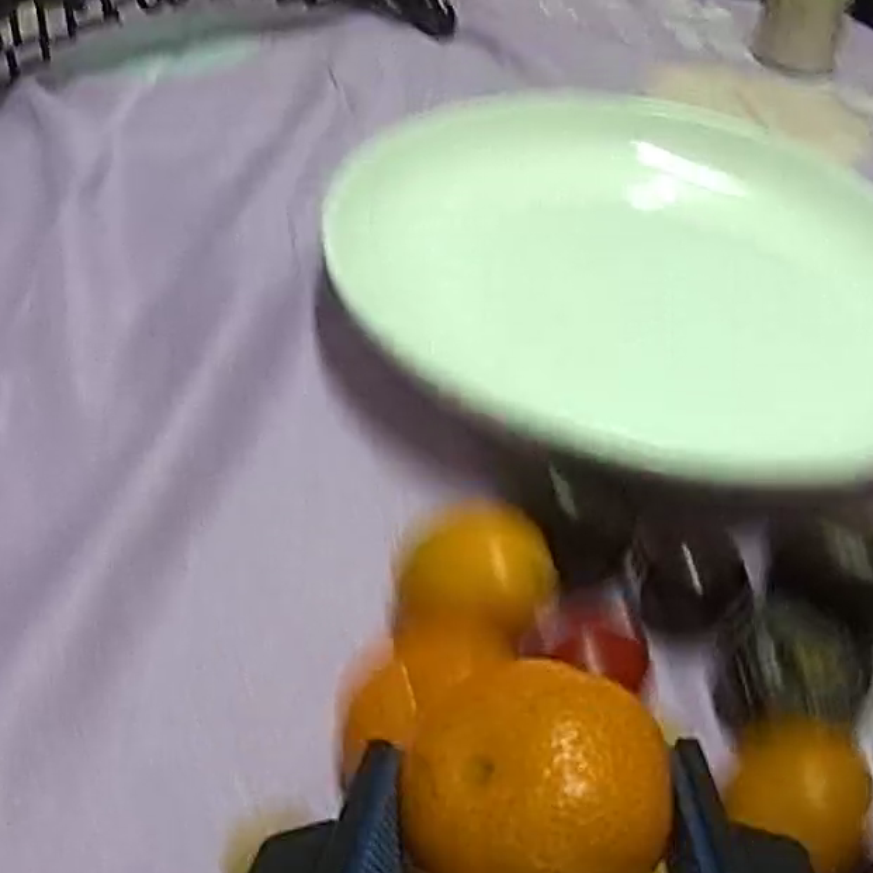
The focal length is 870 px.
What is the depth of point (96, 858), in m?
0.17
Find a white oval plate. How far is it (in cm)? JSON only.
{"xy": [657, 290], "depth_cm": 32.7}
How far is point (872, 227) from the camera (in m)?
0.35
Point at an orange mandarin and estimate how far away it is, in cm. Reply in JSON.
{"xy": [540, 792], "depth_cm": 10.5}
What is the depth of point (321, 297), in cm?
30.7
